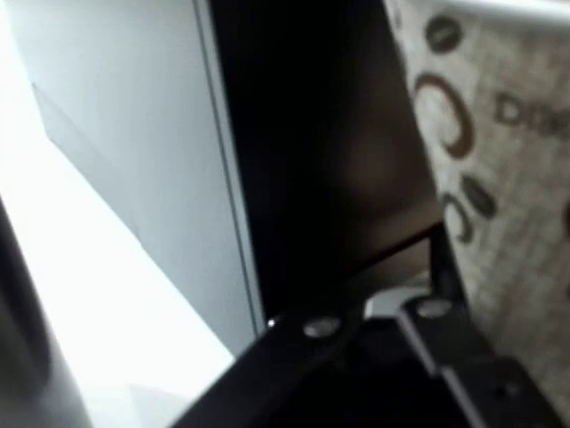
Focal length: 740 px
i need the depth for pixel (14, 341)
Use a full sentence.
Along the camera's viewing axis, pixel (14, 341) is 17.3 cm out.
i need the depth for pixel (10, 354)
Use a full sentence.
Along the camera's viewing axis, pixel (10, 354) is 17.3 cm out.
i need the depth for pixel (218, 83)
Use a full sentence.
Along the camera's viewing axis, pixel (218, 83) is 16.6 cm out.
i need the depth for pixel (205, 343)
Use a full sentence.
Along the camera's viewing axis, pixel (205, 343) is 26.0 cm out.
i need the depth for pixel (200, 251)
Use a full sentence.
Along the camera's viewing axis, pixel (200, 251) is 23.2 cm out.
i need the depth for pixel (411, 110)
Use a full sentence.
Along the camera's viewing axis, pixel (411, 110) is 19.4 cm out.
